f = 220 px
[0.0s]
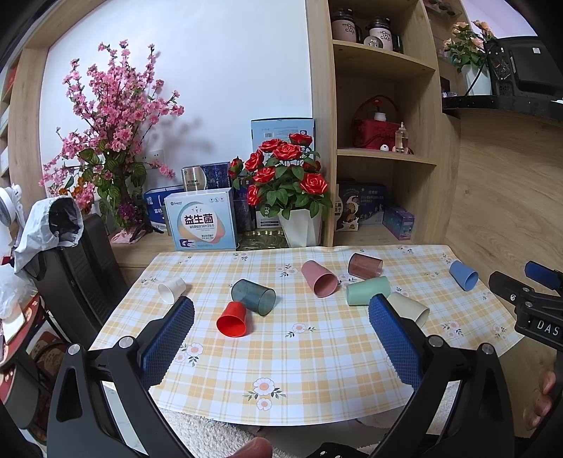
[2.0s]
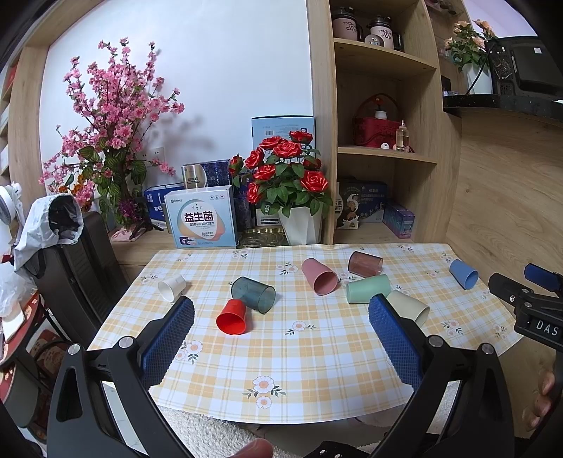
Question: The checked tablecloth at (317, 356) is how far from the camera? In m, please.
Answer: approximately 0.385 metres

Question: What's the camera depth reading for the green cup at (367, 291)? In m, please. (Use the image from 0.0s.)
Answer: approximately 0.485 metres

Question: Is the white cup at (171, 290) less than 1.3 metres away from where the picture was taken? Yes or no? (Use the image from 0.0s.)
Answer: yes

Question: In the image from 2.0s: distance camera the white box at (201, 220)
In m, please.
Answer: approximately 0.818 metres

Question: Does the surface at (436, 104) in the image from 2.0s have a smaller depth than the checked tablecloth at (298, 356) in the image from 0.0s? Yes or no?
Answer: no

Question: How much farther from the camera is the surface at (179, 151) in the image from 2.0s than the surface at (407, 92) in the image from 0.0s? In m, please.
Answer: 0.281 metres

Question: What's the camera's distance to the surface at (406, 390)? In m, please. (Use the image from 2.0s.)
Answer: approximately 0.275 metres

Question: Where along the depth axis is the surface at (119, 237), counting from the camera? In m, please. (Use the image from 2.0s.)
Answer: approximately 0.951 metres

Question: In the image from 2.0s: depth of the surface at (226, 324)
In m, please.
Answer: approximately 0.449 metres

